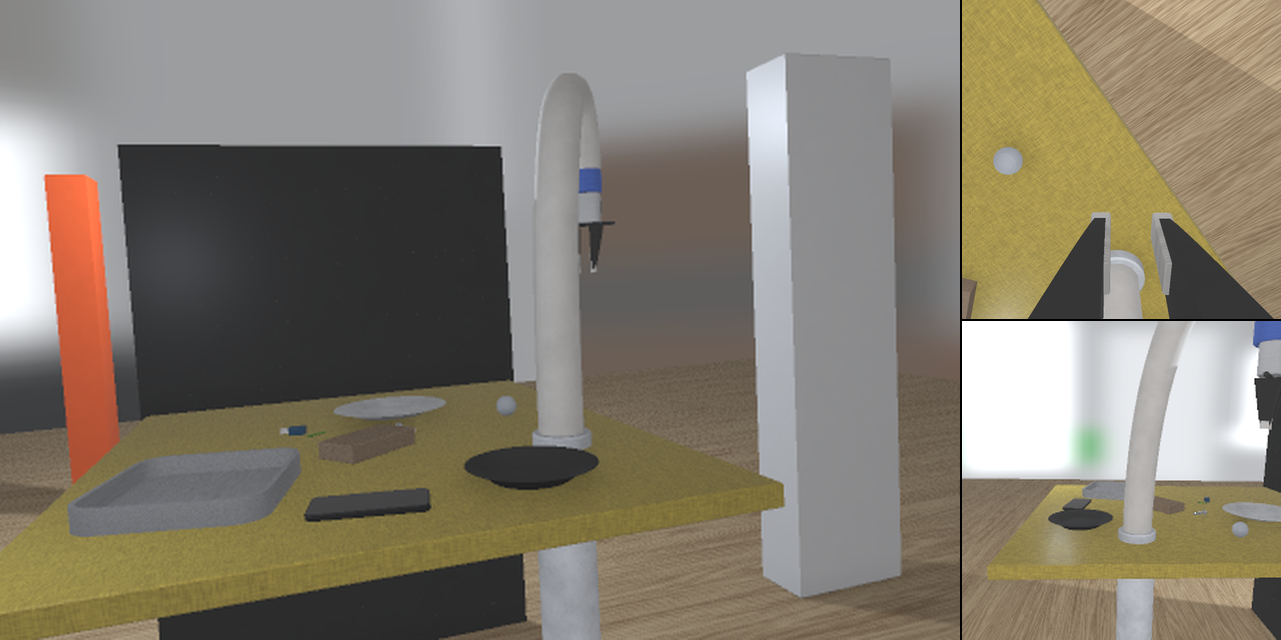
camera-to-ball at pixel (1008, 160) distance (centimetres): 36
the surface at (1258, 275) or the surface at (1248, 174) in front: surface at (1248, 174)
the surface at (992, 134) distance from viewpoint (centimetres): 39
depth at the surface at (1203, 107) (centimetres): 102
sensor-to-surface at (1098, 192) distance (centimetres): 42
